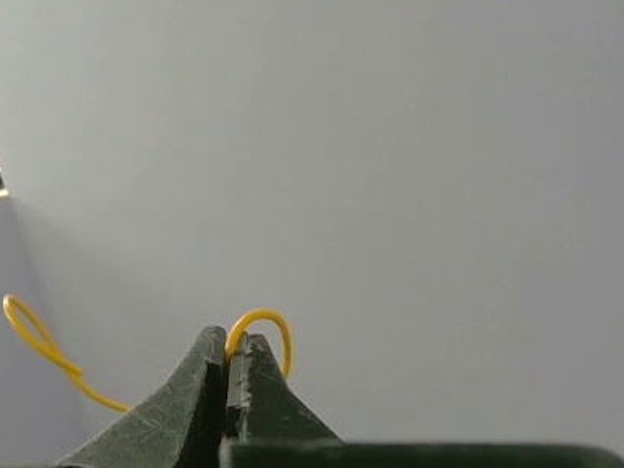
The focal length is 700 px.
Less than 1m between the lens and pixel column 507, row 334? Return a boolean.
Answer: true
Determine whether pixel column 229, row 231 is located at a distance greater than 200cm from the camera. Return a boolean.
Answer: false
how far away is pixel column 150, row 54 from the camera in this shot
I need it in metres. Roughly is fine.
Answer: 0.82m
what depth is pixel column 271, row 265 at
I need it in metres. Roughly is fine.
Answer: 0.81m
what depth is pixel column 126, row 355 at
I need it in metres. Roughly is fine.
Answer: 0.95m
